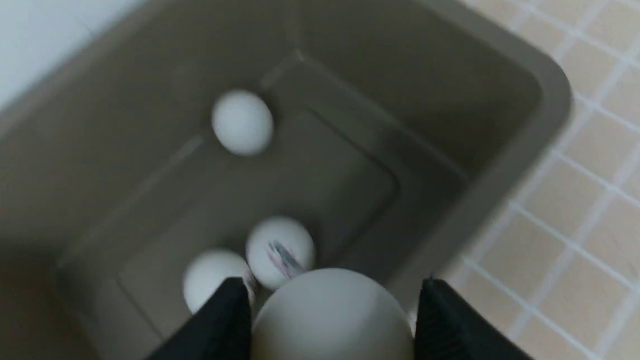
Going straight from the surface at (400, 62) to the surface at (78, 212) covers 23.0 cm.
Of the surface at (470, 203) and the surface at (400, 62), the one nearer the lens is the surface at (470, 203).
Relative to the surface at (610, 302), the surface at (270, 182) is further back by 5.9 cm.
